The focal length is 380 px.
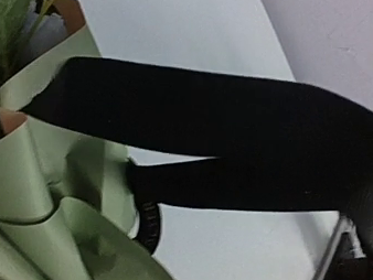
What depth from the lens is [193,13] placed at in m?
0.47

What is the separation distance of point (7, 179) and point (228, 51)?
1.331 feet

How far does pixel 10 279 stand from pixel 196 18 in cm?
39.4

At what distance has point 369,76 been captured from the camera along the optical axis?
0.63 m

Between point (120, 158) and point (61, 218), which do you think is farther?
point (120, 158)

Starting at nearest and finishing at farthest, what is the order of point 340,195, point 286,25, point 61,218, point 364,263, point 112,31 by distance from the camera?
point 340,195
point 61,218
point 112,31
point 364,263
point 286,25

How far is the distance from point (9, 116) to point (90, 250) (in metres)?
0.11

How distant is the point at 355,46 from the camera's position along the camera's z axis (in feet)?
2.04

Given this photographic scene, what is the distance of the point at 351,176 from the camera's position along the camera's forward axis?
66 mm

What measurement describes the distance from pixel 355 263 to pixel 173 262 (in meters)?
0.40

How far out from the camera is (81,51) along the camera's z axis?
19.5 cm

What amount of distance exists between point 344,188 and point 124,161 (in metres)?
0.19

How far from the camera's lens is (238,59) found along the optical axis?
0.53 meters

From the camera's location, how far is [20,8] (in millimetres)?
183

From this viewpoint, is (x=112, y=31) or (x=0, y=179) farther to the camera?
(x=112, y=31)

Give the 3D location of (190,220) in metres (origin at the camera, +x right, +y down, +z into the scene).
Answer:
(0.004, 0.084, 0.384)

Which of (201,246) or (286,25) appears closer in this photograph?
(201,246)

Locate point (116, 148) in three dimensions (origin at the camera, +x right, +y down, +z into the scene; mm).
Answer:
(-43, 5, 230)

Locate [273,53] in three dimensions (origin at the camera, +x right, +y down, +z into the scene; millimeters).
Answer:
(152, -150, 631)

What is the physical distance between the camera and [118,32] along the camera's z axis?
0.36 metres

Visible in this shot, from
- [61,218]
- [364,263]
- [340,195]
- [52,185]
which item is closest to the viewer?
[340,195]

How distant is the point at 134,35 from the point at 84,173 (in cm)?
20.2

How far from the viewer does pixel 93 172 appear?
0.745 ft
